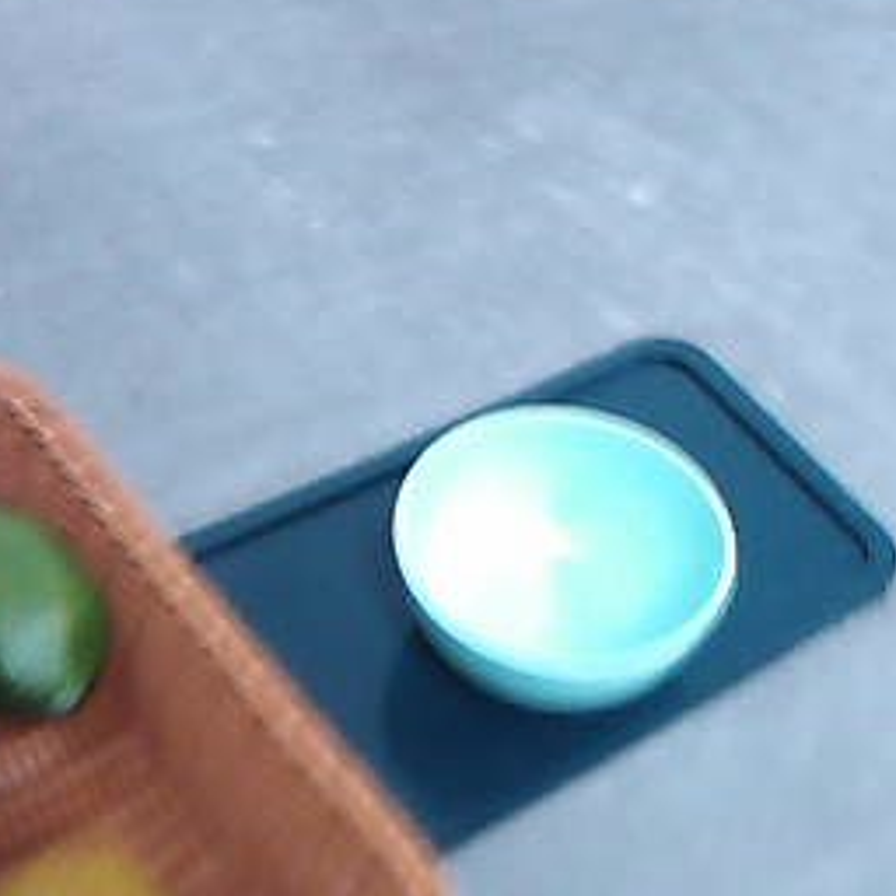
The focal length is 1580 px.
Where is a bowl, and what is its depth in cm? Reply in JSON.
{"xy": [561, 537], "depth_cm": 61.6}
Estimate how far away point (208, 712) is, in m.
0.511
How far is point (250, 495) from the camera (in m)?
0.624
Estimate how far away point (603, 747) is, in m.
0.580
